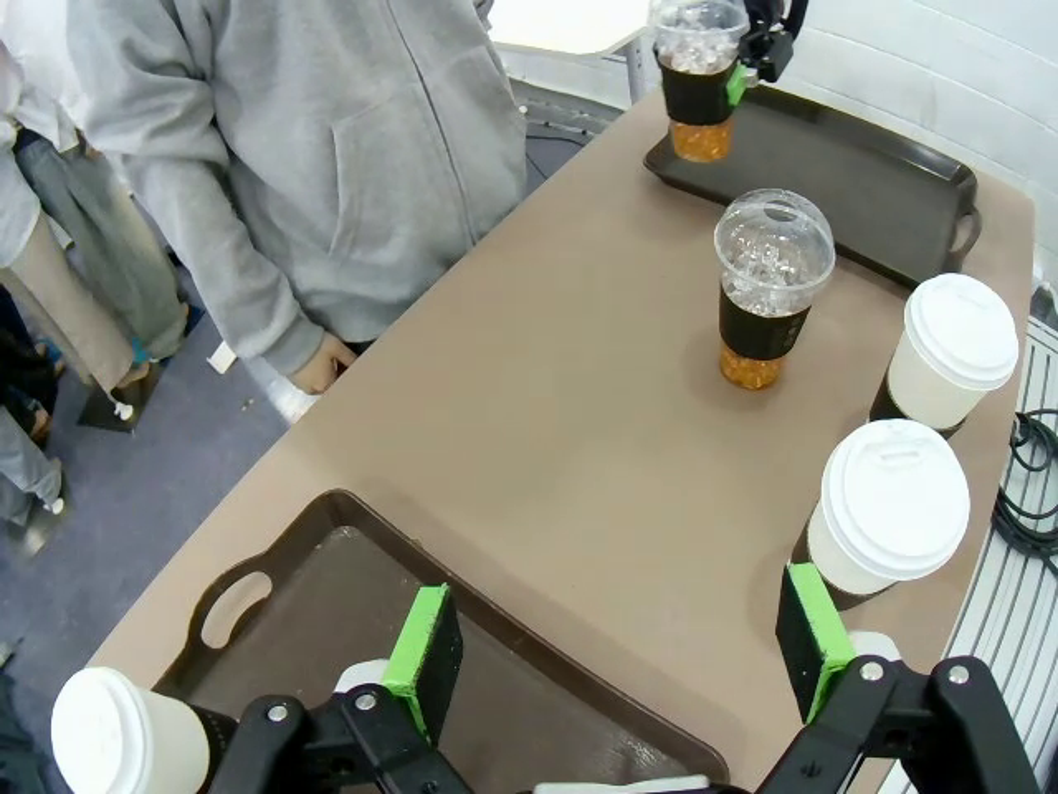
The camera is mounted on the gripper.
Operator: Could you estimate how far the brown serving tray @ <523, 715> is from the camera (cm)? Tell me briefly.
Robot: It's about 38.7cm away.
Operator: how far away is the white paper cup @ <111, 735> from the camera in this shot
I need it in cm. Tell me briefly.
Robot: Around 24.5cm.
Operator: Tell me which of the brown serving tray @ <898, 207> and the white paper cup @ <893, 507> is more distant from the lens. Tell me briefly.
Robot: I'd go with the brown serving tray.
